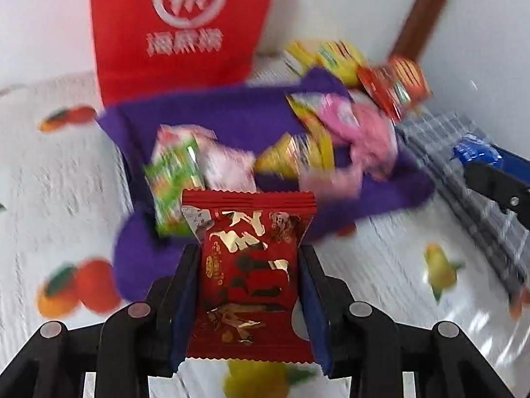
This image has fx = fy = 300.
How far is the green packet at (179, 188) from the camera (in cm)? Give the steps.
Actual span ≈ 4.5 cm
Edges: (152, 194), (203, 184)
Span in pixels = √((203 - 152)² + (194 - 184)²) = 52 px
Distance from the camera = focal length × actual span / span in pixels = 300 × 4.5 / 52 = 26.0 cm
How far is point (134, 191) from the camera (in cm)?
25.7
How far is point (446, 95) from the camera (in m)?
0.61
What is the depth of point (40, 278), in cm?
20.9
